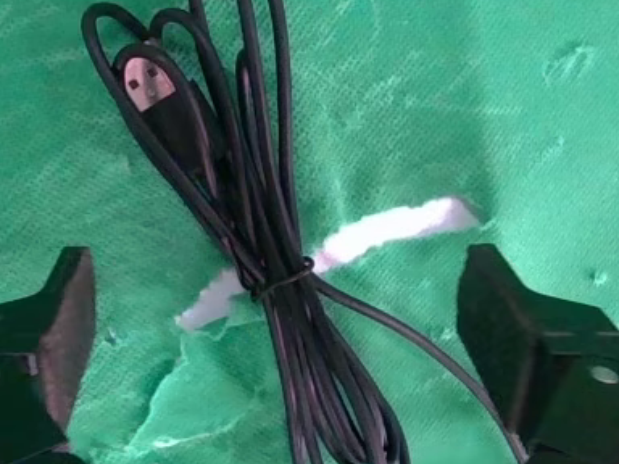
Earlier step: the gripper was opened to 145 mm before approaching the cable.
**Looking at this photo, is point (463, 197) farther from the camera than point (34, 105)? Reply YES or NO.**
YES

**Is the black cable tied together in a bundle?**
Yes, it is tied around the middle.

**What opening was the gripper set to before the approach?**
145 mm

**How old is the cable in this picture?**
I can't tell the cable's age from the photo.

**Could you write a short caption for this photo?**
A bundled black cable with a USB plug lies on green fabric between two dark gripper fingers.

